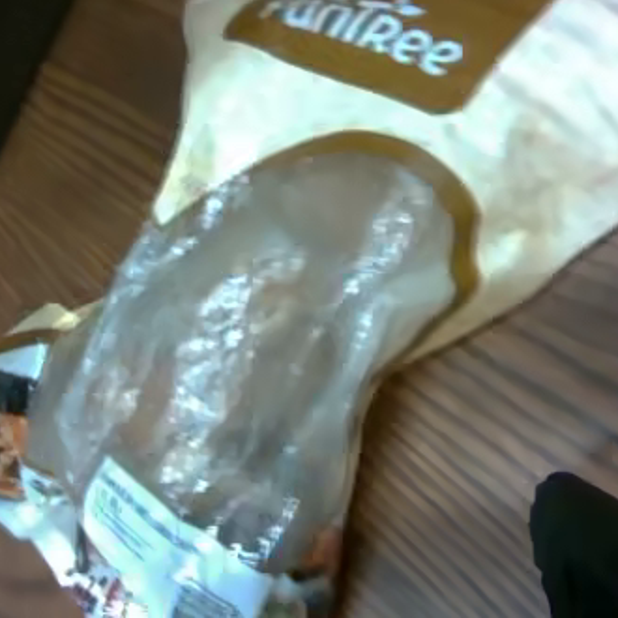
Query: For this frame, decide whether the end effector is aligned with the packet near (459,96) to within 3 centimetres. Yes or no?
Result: no
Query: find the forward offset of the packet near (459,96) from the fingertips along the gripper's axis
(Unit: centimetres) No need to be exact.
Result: 6 centimetres or so.
